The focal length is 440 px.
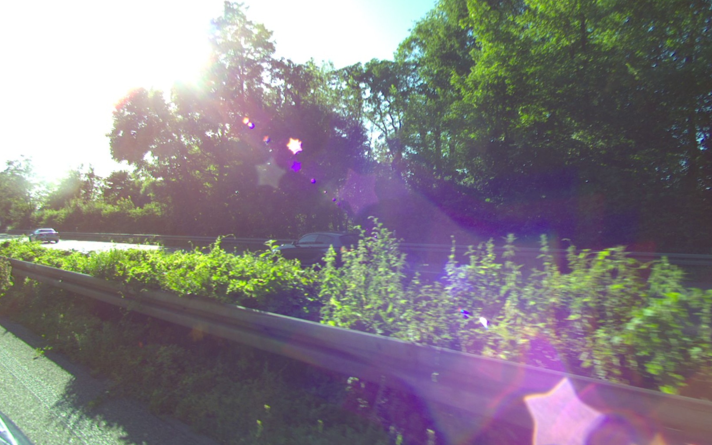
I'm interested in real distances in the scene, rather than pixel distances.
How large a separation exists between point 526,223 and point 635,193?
3842 mm

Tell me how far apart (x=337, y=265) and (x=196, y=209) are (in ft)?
81.2

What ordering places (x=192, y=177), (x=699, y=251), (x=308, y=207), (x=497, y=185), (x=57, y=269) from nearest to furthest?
(x=57, y=269), (x=699, y=251), (x=497, y=185), (x=308, y=207), (x=192, y=177)

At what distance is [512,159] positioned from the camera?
17.4 metres

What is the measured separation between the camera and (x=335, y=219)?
2780cm

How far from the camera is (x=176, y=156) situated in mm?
34287

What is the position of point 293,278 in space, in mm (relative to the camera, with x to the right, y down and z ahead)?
(-2073, 1786, 14326)

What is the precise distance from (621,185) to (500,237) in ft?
15.6

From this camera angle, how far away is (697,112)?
1365 cm

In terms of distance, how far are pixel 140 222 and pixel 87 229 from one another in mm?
13026

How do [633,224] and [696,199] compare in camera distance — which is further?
[633,224]

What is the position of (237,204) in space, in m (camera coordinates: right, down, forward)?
(-8.38, -1.23, 30.62)

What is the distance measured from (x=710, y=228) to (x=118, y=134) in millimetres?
36969

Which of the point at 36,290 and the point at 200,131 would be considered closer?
the point at 36,290

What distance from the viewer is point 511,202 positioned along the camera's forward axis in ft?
58.7

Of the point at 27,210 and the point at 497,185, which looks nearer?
the point at 497,185

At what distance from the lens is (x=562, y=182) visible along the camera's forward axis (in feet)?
59.4

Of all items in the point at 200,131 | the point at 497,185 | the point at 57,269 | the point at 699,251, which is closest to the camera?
the point at 57,269

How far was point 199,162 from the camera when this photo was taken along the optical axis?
131ft

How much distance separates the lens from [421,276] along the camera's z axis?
48.2 feet

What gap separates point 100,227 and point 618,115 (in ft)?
165

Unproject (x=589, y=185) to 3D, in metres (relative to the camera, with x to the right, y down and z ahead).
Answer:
(8.53, -1.33, 16.00)

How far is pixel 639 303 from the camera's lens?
31.1 feet
